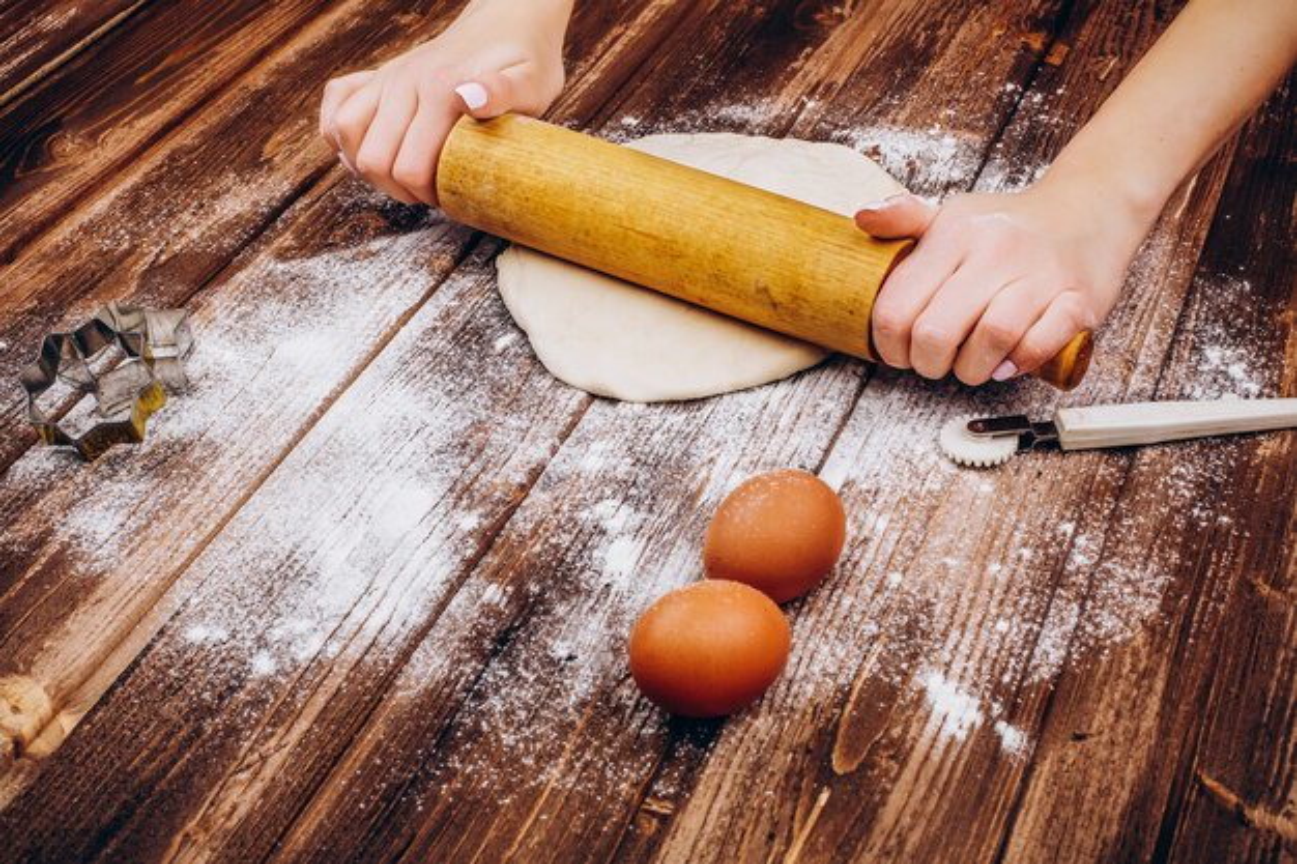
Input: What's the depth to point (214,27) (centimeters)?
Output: 93 centimeters.
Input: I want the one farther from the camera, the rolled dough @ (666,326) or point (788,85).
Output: Point (788,85).
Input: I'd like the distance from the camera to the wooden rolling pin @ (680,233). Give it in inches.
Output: 27 inches.
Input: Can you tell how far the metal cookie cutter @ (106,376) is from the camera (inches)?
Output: 28 inches.
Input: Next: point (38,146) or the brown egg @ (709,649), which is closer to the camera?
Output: The brown egg @ (709,649).
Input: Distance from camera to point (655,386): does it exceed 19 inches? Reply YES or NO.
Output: YES.
